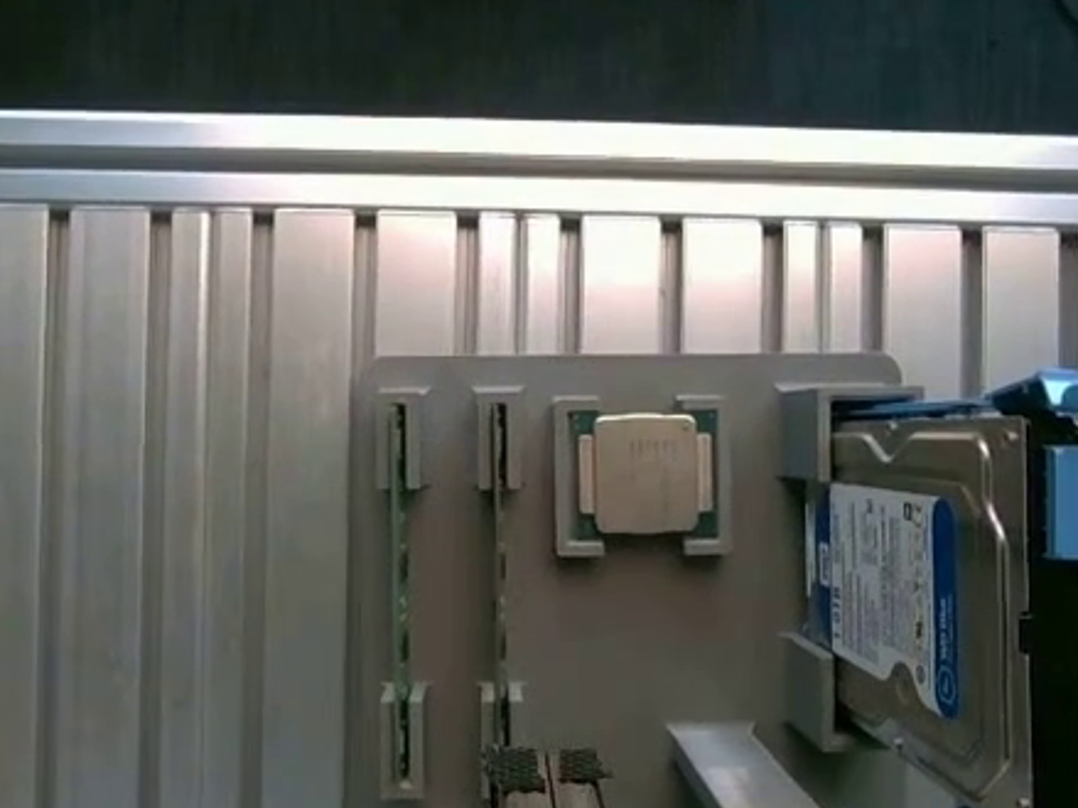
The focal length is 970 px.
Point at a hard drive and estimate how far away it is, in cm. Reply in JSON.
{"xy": [971, 639], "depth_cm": 24.3}
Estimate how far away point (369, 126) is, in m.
0.377
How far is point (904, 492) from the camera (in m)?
0.279
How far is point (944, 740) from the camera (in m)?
0.259
